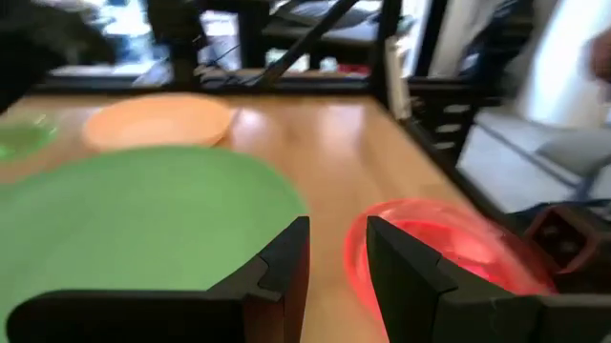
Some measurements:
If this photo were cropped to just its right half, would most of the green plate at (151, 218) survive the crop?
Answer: No
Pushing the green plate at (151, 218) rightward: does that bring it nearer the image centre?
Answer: Yes
